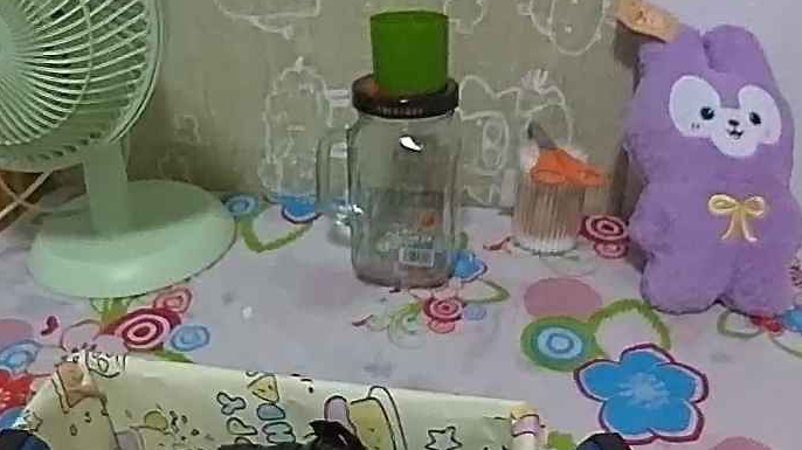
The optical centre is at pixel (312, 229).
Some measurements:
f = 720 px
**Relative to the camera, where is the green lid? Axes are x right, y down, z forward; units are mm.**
(62, -130, 436)

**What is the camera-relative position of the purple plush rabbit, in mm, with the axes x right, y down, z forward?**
(272, -16, 432)

